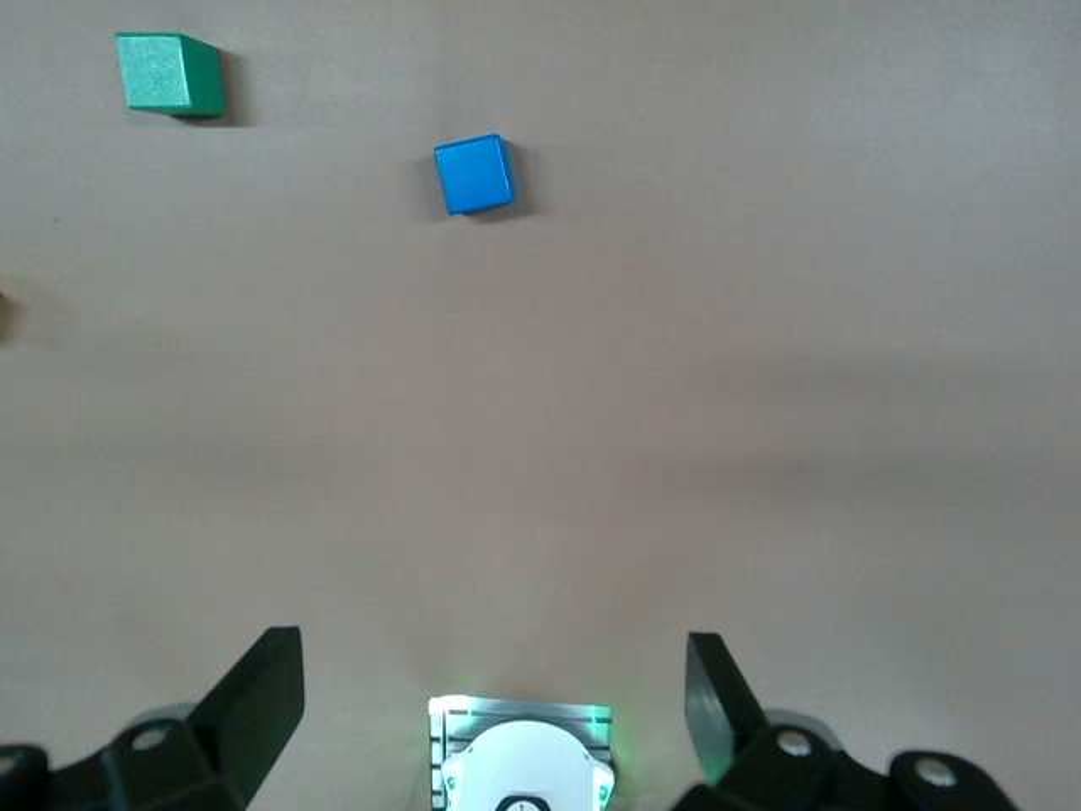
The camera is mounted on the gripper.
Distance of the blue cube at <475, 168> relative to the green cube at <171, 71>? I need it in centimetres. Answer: About 22.8 centimetres.
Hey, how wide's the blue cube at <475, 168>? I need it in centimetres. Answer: About 5.1 centimetres.
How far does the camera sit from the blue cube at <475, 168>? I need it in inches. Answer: About 18.8 inches.
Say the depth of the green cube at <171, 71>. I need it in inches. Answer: About 18.3 inches.
